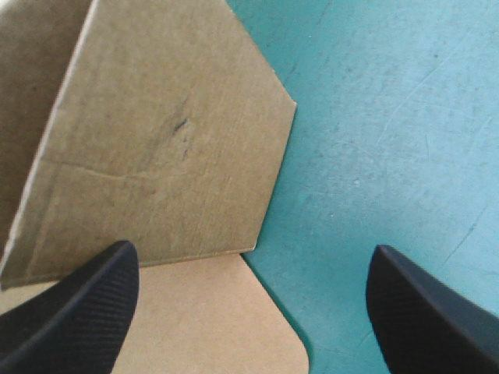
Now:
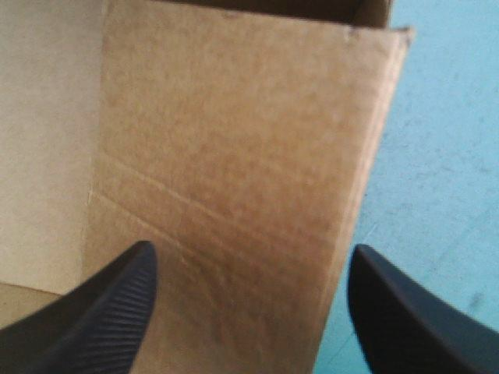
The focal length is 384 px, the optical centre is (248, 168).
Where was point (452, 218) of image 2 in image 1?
out of view
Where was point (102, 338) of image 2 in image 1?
on the gripper
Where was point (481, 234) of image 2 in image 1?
out of view
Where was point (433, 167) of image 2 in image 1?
out of view
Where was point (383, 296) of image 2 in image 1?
on the gripper
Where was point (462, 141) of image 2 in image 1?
out of view
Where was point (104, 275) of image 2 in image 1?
on the gripper
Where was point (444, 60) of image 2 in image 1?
out of view
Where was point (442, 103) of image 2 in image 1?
out of view
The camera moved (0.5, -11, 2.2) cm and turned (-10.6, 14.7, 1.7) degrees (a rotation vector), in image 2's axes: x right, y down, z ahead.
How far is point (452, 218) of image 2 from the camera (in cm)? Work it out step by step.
In image 1: out of view, so can't triangulate
Depth by eye ≈ 22.0 cm
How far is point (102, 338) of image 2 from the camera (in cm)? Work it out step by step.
In image 1: it moves with the camera, so can't triangulate
Depth by eye ≈ 8.1 cm
